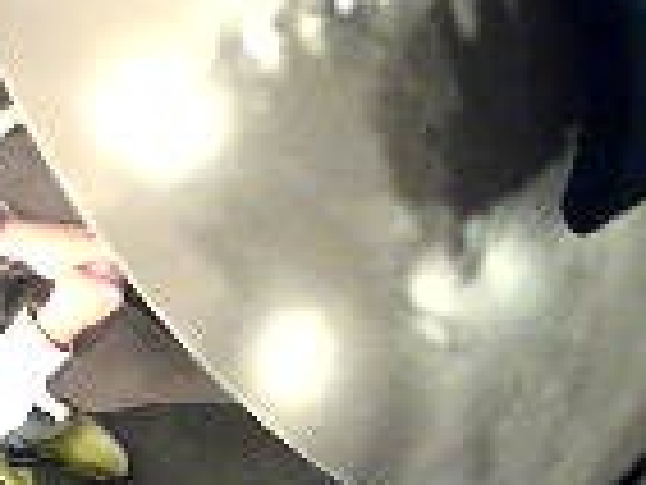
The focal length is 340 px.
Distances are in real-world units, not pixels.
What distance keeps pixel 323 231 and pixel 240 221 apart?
30 millimetres

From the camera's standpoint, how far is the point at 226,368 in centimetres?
14.7

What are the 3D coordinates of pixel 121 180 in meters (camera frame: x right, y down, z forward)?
(-0.076, -0.025, 0.118)

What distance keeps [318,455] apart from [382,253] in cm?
10.3

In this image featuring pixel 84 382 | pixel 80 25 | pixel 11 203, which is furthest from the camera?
pixel 84 382

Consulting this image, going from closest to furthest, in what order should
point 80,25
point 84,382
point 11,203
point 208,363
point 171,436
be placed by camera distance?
point 80,25 < point 208,363 < point 11,203 < point 84,382 < point 171,436

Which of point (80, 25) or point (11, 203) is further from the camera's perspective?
point (11, 203)

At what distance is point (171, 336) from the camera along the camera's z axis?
1.234 ft

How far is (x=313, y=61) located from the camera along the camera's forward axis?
11.6 centimetres

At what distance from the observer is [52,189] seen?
0.984 ft

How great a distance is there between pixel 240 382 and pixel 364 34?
14.5 cm

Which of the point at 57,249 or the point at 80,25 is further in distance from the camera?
the point at 57,249

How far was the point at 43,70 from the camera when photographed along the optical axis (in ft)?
0.324

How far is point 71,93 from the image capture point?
104 millimetres

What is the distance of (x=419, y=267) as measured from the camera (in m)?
0.141

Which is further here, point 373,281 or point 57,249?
point 57,249

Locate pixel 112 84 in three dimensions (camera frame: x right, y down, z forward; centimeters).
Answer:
(-7.3, -6.3, 10.7)

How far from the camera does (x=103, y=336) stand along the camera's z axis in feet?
1.181

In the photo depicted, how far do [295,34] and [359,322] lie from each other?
0.107 metres

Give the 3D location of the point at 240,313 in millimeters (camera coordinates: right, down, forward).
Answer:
(-31, 29, 140)

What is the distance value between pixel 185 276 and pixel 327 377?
0.244 feet

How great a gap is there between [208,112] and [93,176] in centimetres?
5.5

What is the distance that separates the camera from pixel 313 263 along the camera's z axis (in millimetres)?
136
